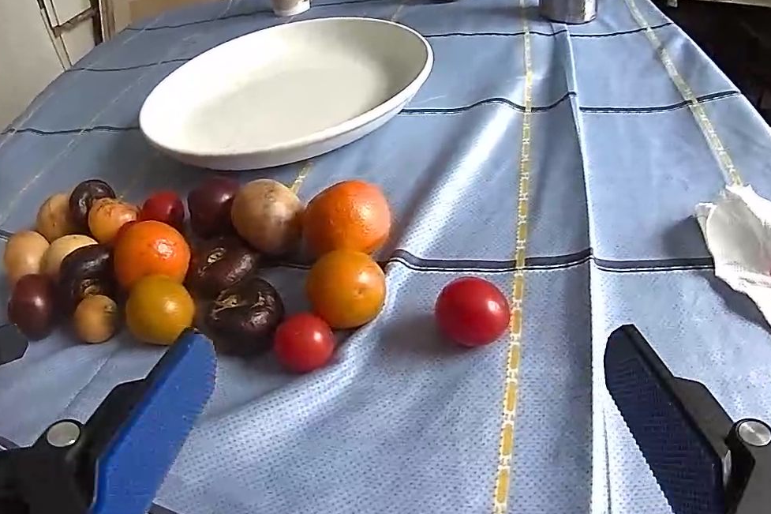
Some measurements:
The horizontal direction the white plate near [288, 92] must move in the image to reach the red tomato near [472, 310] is right.
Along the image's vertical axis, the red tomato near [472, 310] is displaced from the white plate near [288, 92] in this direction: down.
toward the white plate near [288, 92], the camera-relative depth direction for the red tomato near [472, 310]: farther
